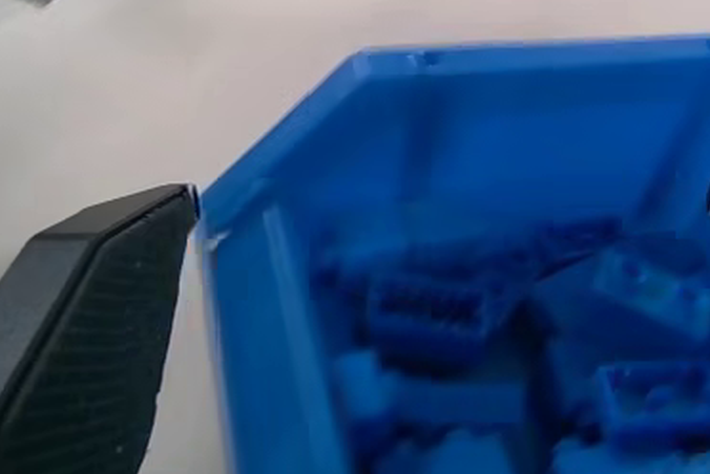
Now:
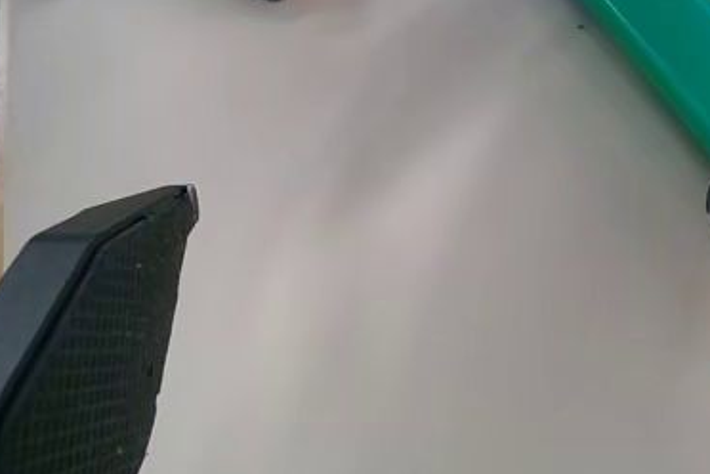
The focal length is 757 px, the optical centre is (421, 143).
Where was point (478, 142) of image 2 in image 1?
out of view
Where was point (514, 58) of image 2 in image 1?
out of view
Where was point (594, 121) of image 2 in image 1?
out of view
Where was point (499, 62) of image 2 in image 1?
out of view
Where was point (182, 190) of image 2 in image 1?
on the gripper
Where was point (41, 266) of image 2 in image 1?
on the gripper
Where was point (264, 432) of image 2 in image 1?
out of view
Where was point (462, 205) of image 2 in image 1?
out of view
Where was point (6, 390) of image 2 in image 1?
on the gripper
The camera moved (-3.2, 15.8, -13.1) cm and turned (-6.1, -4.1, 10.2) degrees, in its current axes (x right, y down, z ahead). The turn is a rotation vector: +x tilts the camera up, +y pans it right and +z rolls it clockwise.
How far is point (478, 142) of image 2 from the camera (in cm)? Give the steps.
Same point in image 1: out of view, so can't triangulate
Depth by eye ≈ 25.1 cm
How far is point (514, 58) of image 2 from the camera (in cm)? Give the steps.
Same point in image 1: out of view, so can't triangulate
Depth by eye ≈ 27.6 cm
